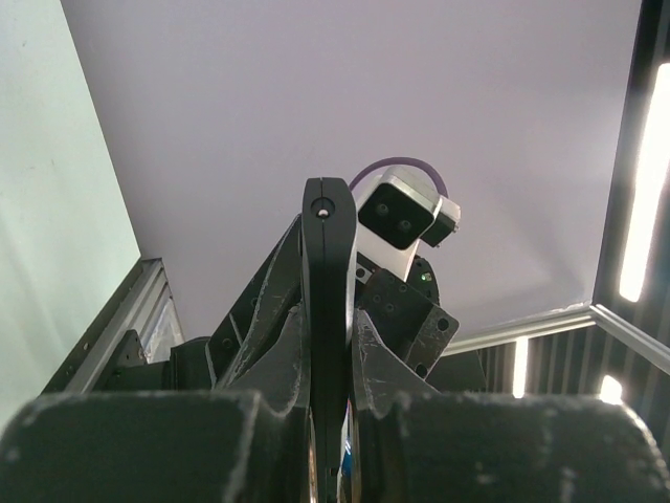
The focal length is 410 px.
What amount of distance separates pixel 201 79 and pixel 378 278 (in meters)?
0.53

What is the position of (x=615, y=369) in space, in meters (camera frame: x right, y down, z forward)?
(1.634, 0.676, 2.393)

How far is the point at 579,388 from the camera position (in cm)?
270.9

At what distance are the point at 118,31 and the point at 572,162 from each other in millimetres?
821

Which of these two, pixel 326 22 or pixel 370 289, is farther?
pixel 326 22

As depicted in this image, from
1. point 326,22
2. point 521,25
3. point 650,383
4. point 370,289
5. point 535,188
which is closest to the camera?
point 370,289

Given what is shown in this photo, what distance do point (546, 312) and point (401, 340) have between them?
0.83m

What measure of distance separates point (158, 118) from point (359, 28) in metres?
0.35

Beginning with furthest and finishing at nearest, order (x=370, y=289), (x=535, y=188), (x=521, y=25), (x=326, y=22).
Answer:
(x=535, y=188), (x=521, y=25), (x=326, y=22), (x=370, y=289)

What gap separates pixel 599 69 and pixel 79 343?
3.010 ft

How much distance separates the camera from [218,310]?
2.604 ft

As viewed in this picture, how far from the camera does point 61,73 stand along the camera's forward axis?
1.556 feet

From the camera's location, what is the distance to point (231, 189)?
2.320ft

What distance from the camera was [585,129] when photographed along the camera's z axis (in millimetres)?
778

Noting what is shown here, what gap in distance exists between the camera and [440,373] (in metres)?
1.02

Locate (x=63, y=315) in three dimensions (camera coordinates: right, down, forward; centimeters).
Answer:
(-27.3, 6.1, 40.2)

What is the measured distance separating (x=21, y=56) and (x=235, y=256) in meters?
0.43

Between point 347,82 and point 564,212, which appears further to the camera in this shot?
point 564,212

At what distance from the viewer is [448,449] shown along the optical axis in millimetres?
35

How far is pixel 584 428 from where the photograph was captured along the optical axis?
36 millimetres

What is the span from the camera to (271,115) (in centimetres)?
67.0

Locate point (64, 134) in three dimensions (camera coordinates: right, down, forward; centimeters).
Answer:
(-31.0, -13.6, 45.7)

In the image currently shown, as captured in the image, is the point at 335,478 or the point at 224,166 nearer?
the point at 335,478
